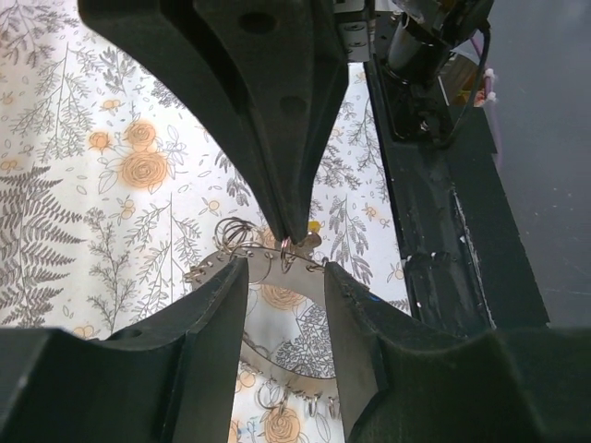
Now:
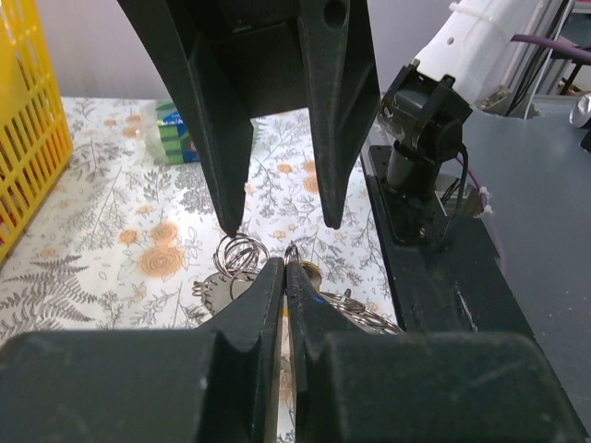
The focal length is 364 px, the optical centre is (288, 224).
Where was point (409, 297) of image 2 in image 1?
[406, 200]
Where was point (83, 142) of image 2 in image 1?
[6, 5]
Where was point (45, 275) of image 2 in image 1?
[14, 192]
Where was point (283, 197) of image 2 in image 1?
hidden
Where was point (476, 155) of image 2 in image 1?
hidden
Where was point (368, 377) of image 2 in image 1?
on the gripper
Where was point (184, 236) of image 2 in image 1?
[164, 138]
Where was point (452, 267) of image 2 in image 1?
[450, 165]
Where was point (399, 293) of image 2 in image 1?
[396, 196]
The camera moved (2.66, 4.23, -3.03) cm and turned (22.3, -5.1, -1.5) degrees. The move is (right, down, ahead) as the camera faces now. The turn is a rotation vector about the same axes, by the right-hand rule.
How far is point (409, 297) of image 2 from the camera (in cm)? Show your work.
In image 1: (406, 200)
Lens distortion: small
Without the rotation = (406, 200) rotated by (-22.3, 5.1, 1.5) degrees = (450, 352)
Disparity in y = 352 − 297 = 55 px
Pixels from centre = 352 − 224 = 128 px
Depth = (focal length × move down − pixels from centre × move ahead) / disparity = (364 × 4.23 − 128 × (-3.03)) / 55 = (1539.72 − (-387.84)) / 55 = 1927.56 / 55 = 35.0 cm
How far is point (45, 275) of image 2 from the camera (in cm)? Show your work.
In image 1: (14, 192)
Lens distortion: small
Without the rotation = (14, 192) rotated by (-22.3, 5.1, 1.5) degrees = (52, 328)
Disparity in y = 328 − 275 = 53 px
Pixels from centre = 328 − 224 = 104 px
Depth = (focal length × move down − pixels from centre × move ahead) / disparity = (364 × 4.23 − 104 × (-3.03)) / 53 = (1539.72 − (-315.12)) / 53 = 1854.84 / 53 = 35.0 cm
